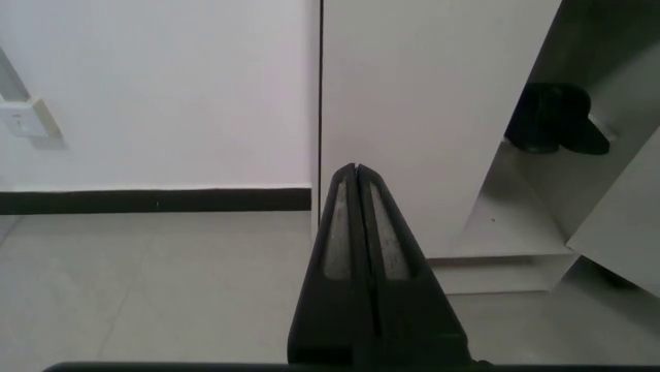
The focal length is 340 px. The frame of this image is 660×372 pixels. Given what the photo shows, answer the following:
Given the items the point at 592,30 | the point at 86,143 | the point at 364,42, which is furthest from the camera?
the point at 86,143

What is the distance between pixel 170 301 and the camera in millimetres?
783

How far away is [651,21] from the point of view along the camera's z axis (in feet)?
1.825

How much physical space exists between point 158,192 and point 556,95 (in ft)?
3.190

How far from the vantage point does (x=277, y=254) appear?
2.868 ft

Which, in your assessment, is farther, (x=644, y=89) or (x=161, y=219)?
(x=161, y=219)

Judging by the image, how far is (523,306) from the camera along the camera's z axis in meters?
0.792

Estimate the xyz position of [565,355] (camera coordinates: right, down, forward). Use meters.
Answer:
(0.510, 0.358, 0.709)

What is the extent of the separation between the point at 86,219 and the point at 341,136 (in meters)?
0.864

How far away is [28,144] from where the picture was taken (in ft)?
2.718

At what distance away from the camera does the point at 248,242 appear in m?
0.902

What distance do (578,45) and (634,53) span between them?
0.146 metres

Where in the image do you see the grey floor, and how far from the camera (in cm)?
[155,289], 80.1 cm

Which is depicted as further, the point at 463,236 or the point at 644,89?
the point at 463,236

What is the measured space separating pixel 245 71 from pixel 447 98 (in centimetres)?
45.9

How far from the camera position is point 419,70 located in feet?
1.409

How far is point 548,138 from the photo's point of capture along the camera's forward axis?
0.584 meters

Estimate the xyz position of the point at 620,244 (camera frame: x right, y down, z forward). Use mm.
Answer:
(564, 107, 638)
